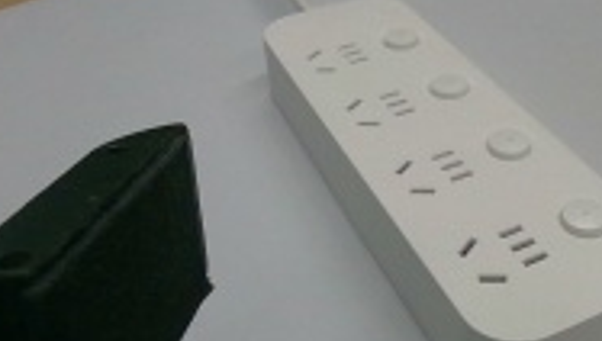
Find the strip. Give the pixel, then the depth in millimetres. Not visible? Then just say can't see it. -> <465, 194>, 213 mm
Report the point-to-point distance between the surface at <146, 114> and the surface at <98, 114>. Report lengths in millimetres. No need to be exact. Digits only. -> 22
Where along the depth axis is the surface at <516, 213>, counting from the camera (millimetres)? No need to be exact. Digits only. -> 202
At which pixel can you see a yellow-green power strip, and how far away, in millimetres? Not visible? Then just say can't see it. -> can't see it
